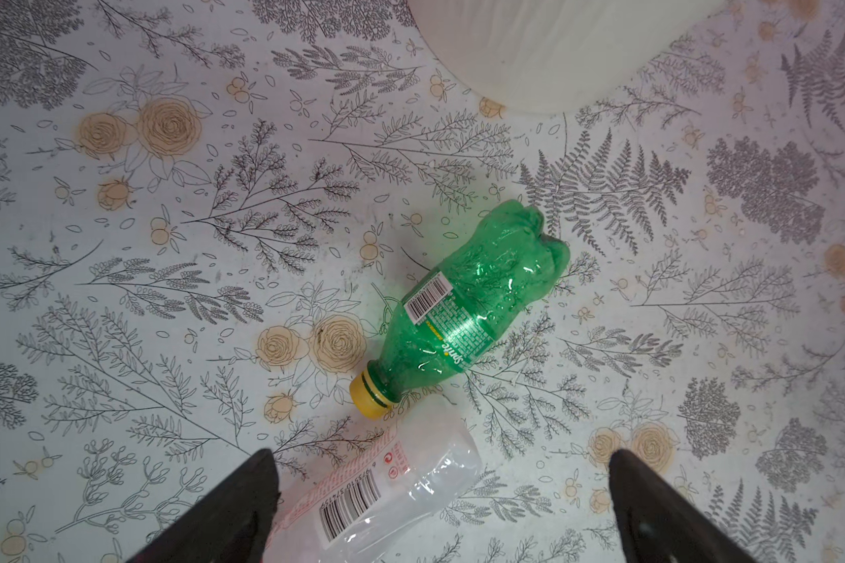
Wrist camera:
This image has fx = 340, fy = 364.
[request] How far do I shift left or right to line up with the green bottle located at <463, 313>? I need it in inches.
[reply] Right by 0.5 in
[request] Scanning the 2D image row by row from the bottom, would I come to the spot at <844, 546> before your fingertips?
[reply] Yes
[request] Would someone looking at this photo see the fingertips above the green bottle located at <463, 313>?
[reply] No
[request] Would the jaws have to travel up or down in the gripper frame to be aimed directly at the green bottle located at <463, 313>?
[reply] Down
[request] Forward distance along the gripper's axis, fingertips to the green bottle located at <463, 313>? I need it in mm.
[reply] 107 mm
